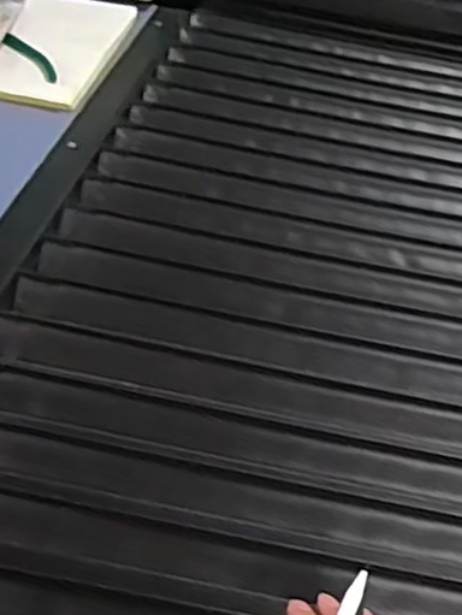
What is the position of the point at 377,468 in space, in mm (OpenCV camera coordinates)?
(104, 115, 533)

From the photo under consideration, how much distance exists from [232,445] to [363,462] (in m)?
0.095

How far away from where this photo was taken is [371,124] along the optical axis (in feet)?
2.907

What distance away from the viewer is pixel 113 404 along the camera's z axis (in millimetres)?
562

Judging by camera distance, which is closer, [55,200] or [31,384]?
[31,384]

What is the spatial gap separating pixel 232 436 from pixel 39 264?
23.5 cm

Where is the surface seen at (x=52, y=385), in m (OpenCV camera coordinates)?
(-0.126, 0.057, 0.566)

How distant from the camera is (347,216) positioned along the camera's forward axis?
2.458ft

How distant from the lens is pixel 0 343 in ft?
1.967

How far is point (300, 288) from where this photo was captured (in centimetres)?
66.7

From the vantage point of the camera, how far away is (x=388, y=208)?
2.495 feet

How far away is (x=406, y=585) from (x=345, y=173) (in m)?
0.471

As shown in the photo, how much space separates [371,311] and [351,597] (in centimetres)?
32.8

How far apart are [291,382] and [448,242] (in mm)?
244

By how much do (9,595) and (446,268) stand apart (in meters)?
0.463

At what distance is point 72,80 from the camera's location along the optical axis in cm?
86.7

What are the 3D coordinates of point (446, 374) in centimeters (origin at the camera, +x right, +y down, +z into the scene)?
(16.7, 5.1, 57.9)

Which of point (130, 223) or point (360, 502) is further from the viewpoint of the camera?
point (130, 223)

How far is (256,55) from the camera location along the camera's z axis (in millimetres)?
969

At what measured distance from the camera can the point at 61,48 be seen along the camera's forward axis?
90.9 centimetres

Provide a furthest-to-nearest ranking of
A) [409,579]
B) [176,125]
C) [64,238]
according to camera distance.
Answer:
[176,125], [64,238], [409,579]

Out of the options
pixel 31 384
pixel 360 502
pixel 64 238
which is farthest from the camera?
pixel 64 238

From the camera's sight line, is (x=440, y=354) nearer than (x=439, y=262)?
Yes
